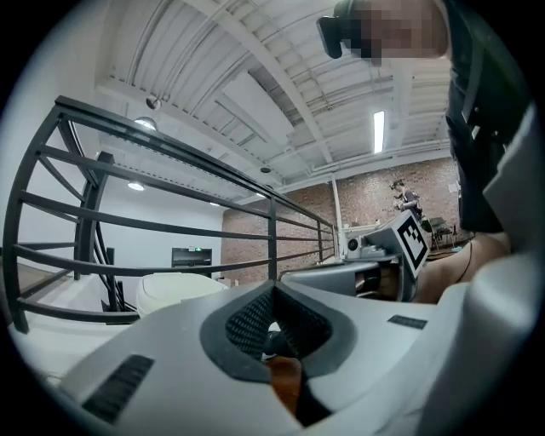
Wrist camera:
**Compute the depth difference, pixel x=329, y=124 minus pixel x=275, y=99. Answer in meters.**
0.57 meters.

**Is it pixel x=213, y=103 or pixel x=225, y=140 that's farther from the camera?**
Pixel x=225, y=140.

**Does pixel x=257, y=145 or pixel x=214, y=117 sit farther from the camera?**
Pixel x=257, y=145.

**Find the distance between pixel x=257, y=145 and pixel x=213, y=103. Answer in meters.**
1.71 meters.

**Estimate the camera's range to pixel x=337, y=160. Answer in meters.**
3.97 meters.

